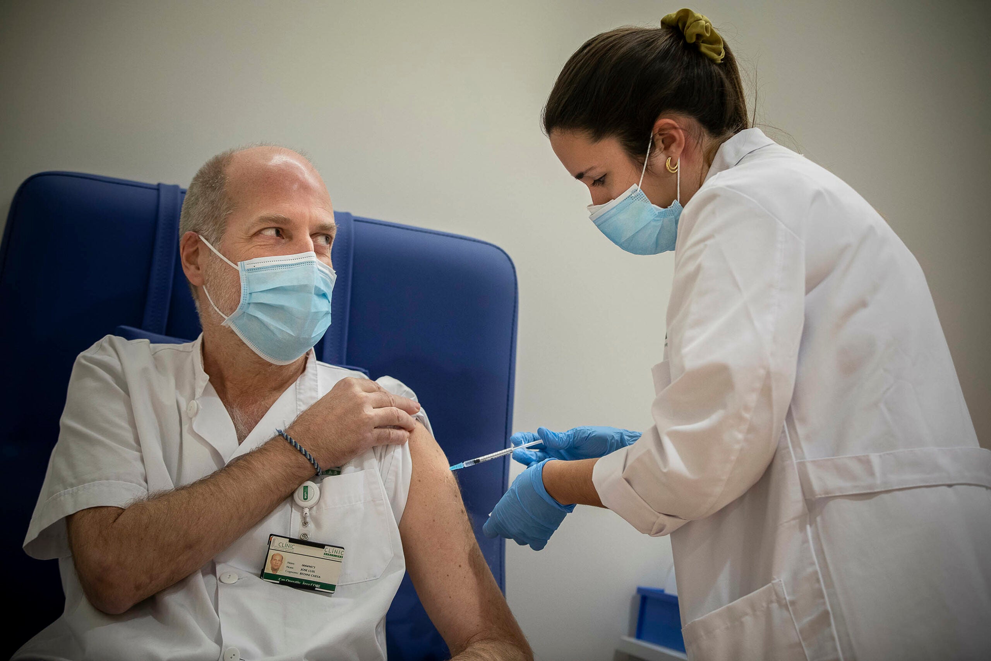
how far between the syringe @ <492, 455> and the blue nitrile glove @ <572, 443>
I need it in centimetres.
12 cm

Depth to the id badge, please. I need it in centimetres.
88 cm

Length of the straight line joining the id badge @ <302, 564> and the blue surgical mask @ <280, 304>? I need it in centimetres.
30 cm

How far does the blue nitrile glove @ <572, 443> lie from the point of view of this shot? I need it in centimetres.
110 cm

As seen in the photo, which lies farther from the camera: the blue surgical mask @ <280, 304> or the surface at <574, 297>?
The surface at <574, 297>

Could you estimate how much farther the surface at <213, 103> is from the camera than the mask ear loop @ <204, 285>? I need it in centimetres.
21 cm

Is the syringe out past 200 cm from the camera?
No

Which is closer to the camera if you compare the surface at <308, 86> and the surface at <916, 565>?
The surface at <916, 565>

